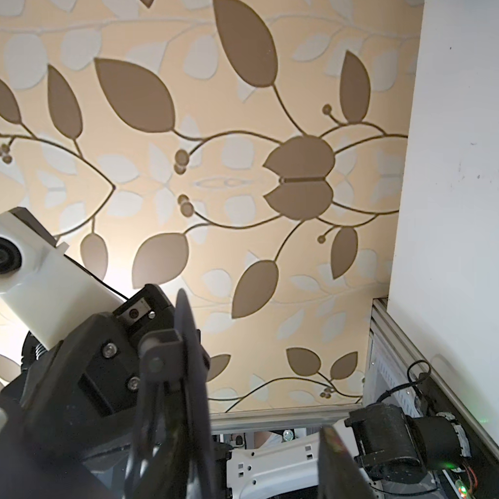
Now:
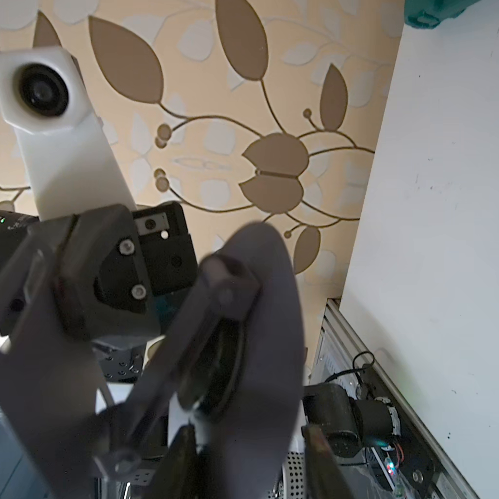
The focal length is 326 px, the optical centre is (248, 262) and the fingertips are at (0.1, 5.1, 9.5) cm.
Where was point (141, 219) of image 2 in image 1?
[125, 312]
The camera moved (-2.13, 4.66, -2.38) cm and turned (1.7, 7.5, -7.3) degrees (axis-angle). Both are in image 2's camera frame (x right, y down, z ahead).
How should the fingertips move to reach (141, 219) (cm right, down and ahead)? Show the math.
Same point in image 1: (125, 312)
Lens distortion: small
Without the rotation = (125, 312) rotated by (-1.7, -7.5, 7.3) degrees = (66, 305)
Disparity in y = 305 - 219 = 86 px
Pixels from centre = 305 - 262 = 43 px
Depth = (focal length * move down - pixels from centre * move ahead) / disparity = (326 * 4.66 - 43 * (-2.38)) / 86 = (1519.16 - (-102.34)) / 86 = 1621.5 / 86 = 18.9 cm
Right of the camera ≈ -6.2 cm
Down from the camera ≈ -2.3 cm
Offset = (right, down, depth) - fingertips = (-6.2, -2.3, 18.9) - (0.1, 5.1, 9.5) = (-6.3, -7.4, 9.4) cm
Between the fingers? no
